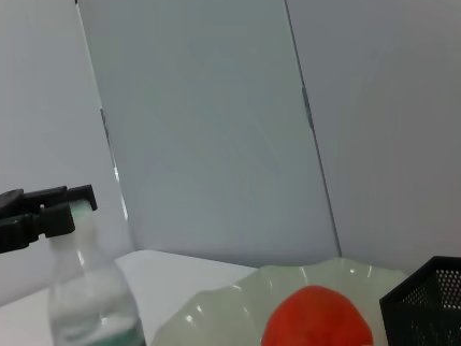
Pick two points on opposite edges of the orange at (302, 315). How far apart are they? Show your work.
Actual span ~ 6.9 cm
Endpoints: (271, 315), (361, 315)
Span in pixels = 361 - 271 = 90 px
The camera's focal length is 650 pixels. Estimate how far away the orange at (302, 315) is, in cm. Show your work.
Depth = focal length * actual span / span in pixels = 650 * 6.9 / 90 = 49.8 cm
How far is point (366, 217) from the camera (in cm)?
69.3
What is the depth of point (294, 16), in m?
0.71
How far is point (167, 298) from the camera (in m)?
0.77
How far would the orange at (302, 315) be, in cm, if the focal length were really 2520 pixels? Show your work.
Depth = focal length * actual span / span in pixels = 2520 * 6.9 / 90 = 193.2 cm
